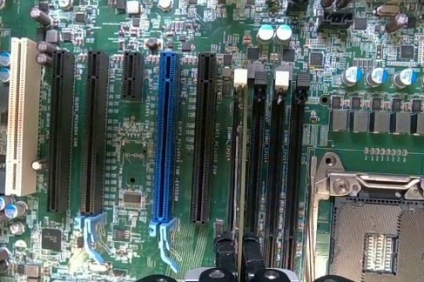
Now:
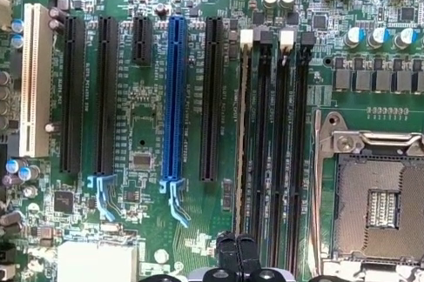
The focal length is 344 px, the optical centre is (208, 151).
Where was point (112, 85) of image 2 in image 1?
[102, 121]
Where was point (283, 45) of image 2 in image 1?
[278, 86]
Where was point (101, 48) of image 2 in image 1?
[90, 84]
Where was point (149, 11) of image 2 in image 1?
[140, 45]
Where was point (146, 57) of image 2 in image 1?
[137, 94]
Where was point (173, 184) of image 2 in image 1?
[163, 226]
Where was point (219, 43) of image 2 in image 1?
[212, 80]
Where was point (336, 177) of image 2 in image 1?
[332, 220]
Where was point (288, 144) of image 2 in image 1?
[283, 184]
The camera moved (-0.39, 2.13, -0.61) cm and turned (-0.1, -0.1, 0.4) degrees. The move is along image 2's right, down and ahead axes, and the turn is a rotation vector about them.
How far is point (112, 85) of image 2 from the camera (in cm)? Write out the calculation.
Match in image 1: (102, 121)
Lens distortion: small
Corrected for the turn = (102, 121) rotated by (0.1, 0.1, -0.4) degrees = (102, 121)
Parallax in y = 121 - 85 = 36 px
Pixels from centre = 121 - 151 = -30 px
Depth = (focal length × move down - pixels from centre × move ahead) / parallax = (344 × 2.13 - (-30) × (-0.61)) / 36 = (732.72 - 18.3) / 36 = 714.42 / 36 = 19.8 cm
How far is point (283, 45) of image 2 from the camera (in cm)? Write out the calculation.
Match in image 1: (278, 86)
Lens distortion: small
Corrected for the turn = (278, 86) rotated by (0.1, 0.1, -0.4) degrees = (278, 85)
Parallax in y = 85 - 45 = 40 px
Pixels from centre = 85 - 151 = -66 px
Depth = (focal length × move down - pixels from centre × move ahead) / parallax = (344 × 2.13 - (-66) × (-0.61)) / 40 = (732.72 - 40.26) / 40 = 692.46 / 40 = 17.3 cm
